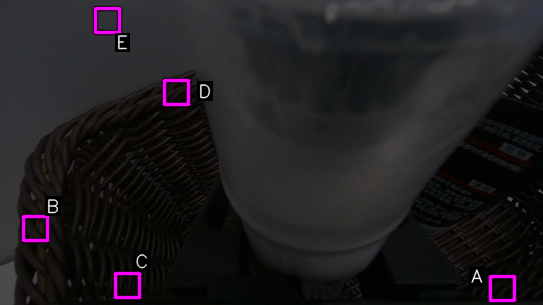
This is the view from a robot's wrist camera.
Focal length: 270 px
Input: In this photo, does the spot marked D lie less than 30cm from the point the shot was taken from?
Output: yes
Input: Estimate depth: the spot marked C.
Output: 12.4cm
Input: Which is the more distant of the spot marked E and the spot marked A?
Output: the spot marked A
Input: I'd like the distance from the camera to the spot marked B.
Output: 10.2cm
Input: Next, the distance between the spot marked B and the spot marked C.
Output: 4.5cm
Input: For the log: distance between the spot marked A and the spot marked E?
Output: 24.7cm
